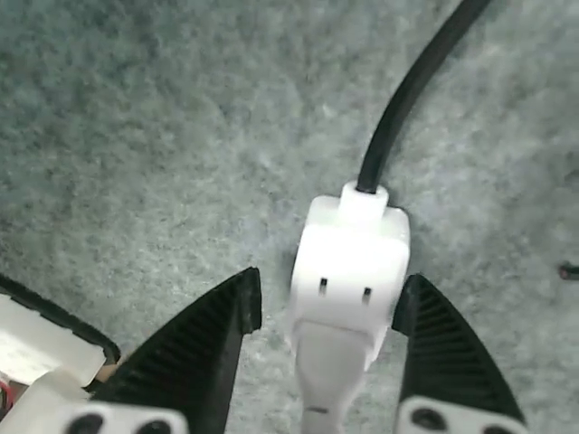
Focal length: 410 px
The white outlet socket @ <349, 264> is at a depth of 5 inches.
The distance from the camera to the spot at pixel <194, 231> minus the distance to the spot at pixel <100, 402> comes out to 3 inches.
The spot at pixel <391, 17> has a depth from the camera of 4 inches.
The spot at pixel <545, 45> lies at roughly 4 inches from the camera.
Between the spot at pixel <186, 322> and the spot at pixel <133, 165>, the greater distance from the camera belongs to the spot at pixel <133, 165>.
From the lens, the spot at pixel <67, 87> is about 5 inches away.
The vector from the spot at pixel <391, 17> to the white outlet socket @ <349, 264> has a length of 3 inches.
